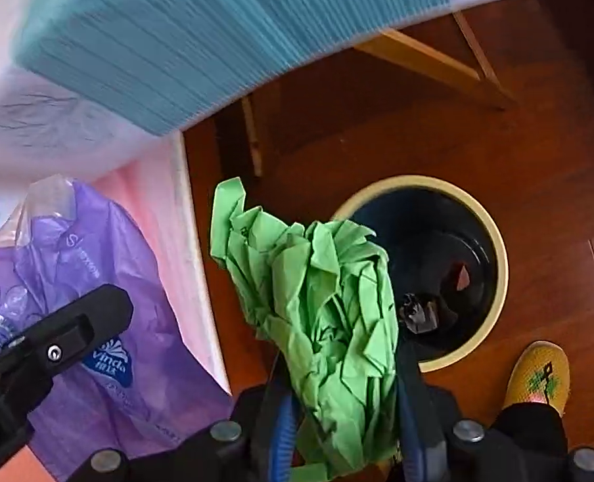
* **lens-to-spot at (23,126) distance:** 23.1 centimeters
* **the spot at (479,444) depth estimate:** 6.9 centimeters
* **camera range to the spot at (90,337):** 12.4 centimeters
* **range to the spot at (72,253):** 14.8 centimeters
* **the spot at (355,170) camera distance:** 78.2 centimeters
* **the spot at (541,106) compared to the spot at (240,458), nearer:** The spot at (240,458)
